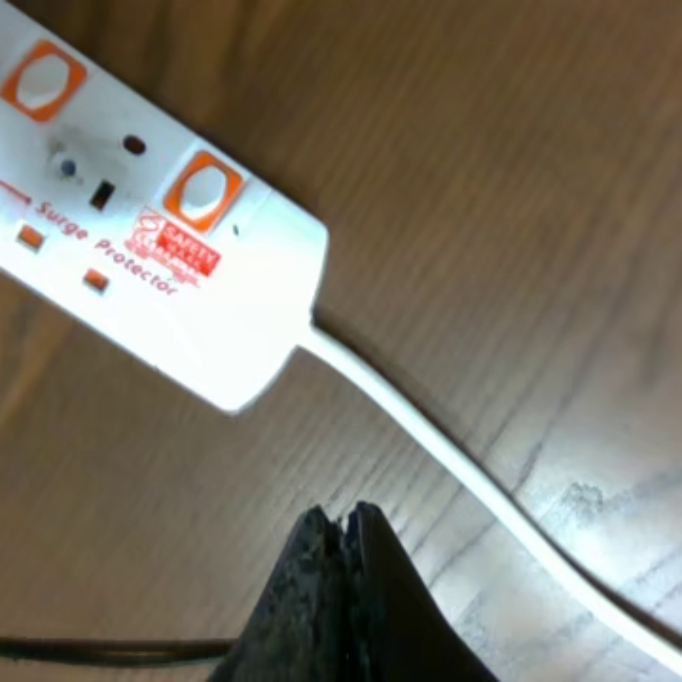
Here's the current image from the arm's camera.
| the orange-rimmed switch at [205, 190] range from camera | 178 millimetres |
